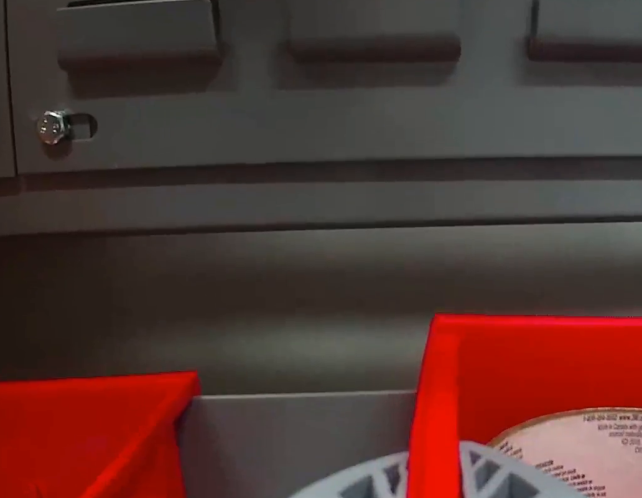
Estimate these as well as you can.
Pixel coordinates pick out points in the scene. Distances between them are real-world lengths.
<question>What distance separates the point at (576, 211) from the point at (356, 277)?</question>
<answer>83 millimetres</answer>
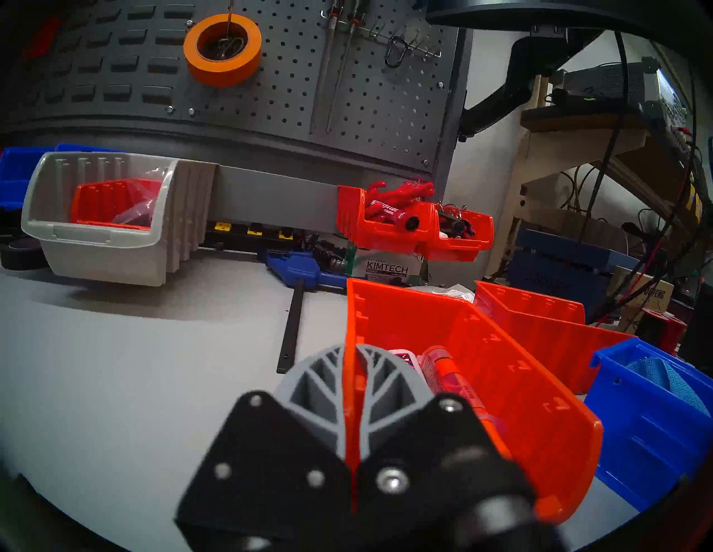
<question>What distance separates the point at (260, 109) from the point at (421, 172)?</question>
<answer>314 millimetres</answer>
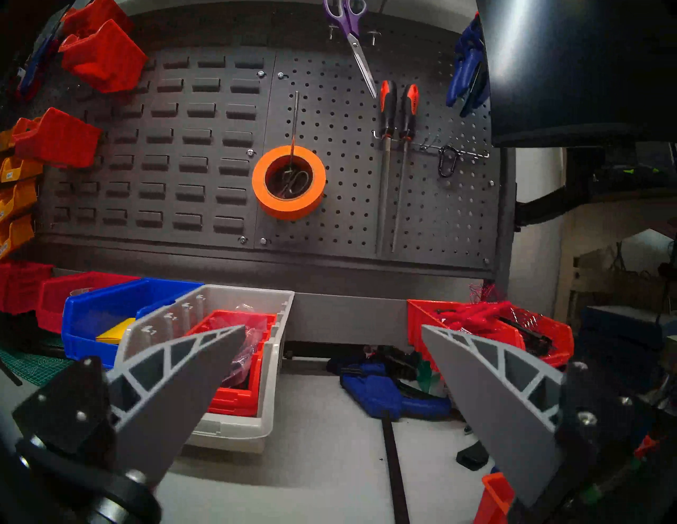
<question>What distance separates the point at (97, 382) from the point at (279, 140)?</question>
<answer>460 millimetres</answer>
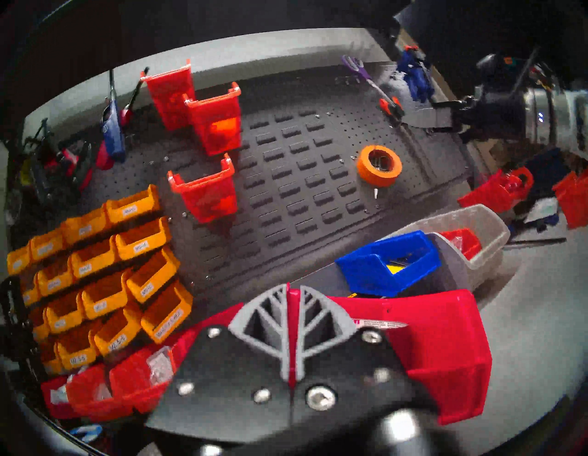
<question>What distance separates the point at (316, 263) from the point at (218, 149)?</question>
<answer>352 millimetres</answer>
